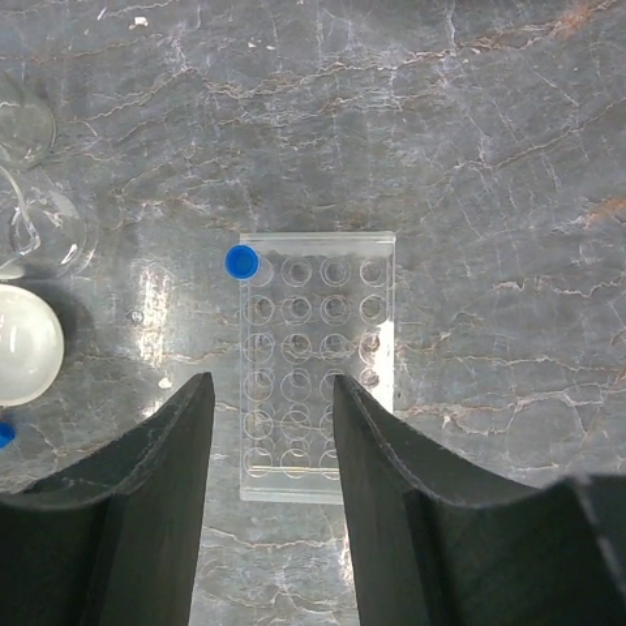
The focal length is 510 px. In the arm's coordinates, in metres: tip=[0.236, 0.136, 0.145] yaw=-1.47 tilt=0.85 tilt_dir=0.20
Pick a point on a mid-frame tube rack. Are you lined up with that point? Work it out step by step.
Mid-frame tube rack: pixel (314, 378)
Going straight down, the gripper lands at: (301, 348)
Gap right in the image ≈ 0.007 m
Gap up in the image ≈ -0.017 m
Image right, in the arm's axes = (cos(yaw), sin(yaw)) = (cos(-1.47), sin(-1.47)) = (0.101, -0.995)
Image up, in the arm's axes = (-sin(yaw), cos(yaw)) = (0.995, 0.101)
Move = gap right × image right + gap up × image up = 0.007 × (0.101, -0.995) + (-0.017) × (0.995, 0.101) = (-0.016, -0.009) m
Target = tip + move = (0.236, 0.136) + (-0.016, -0.009) = (0.220, 0.127) m
Length of the move = √((-0.016)² + (-0.009)²) = 0.018 m
Lined up (within 0.02 m)? 0.018 < 0.02, so yes
